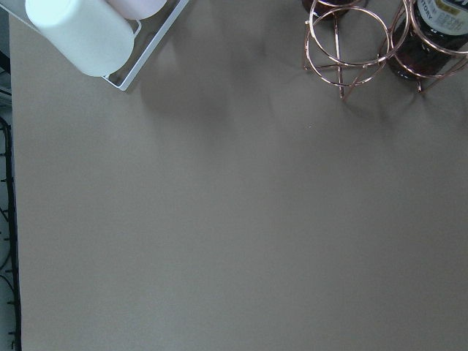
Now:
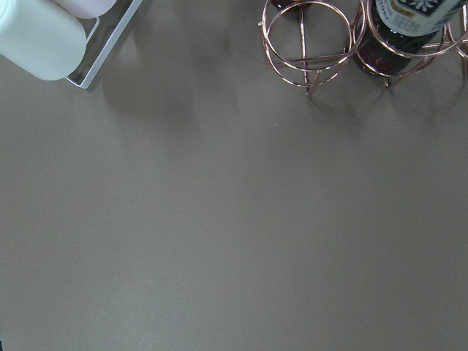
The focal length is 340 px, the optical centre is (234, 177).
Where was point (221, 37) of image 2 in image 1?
[257, 44]
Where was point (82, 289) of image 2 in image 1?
[109, 289]
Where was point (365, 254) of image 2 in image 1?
[400, 257]
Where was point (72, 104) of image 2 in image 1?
[110, 105]
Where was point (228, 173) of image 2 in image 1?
[261, 174]
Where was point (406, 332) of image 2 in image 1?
[444, 339]
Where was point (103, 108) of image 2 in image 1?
[140, 109]
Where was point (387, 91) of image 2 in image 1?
[420, 96]
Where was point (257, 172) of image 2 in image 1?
[291, 173]
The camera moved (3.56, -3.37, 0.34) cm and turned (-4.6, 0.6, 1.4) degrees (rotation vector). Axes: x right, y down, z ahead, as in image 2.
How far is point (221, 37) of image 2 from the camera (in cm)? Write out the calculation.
In image 1: (257, 44)
Lens distortion: small
Corrected for the turn = (257, 44) rotated by (4.6, -0.6, -1.4) degrees = (250, 11)
Parallax in x = 250 − 221 = 29 px
Pixels from centre = 250 − 234 = 16 px
Depth = (focal length × move right − pixels from centre × move ahead) / parallax = (340 × 3.56 − 16 × 0.34) / 29 = (1210.4 − 5.44) / 29 = 1204.96 / 29 = 41.6 cm
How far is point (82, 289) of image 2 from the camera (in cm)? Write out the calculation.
In image 1: (109, 289)
Lens distortion: small
Corrected for the turn = (109, 289) rotated by (4.6, -0.6, -1.4) degrees = (110, 263)
Parallax in x = 110 − 82 = 28 px
Pixels from centre = 110 − 234 = -124 px
Depth = (focal length × move right − pixels from centre × move ahead) / parallax = (340 × 3.56 − (-124) × 0.34) / 28 = (1210.4 − (-42.16)) / 28 = 1252.56 / 28 = 44.7 cm
